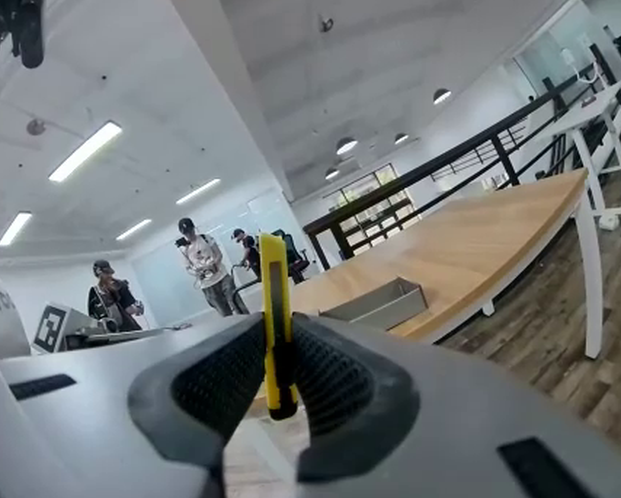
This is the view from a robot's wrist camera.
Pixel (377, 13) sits 2.4 m from the camera.
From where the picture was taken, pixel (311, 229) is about 1.3 m away.
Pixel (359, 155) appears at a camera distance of 6.6 m.
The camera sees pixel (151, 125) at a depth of 2.7 m.
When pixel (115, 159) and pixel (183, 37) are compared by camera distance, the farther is pixel (115, 159).
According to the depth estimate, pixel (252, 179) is 5.7 m from the camera.
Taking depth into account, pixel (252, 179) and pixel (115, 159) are 3.5 m apart.
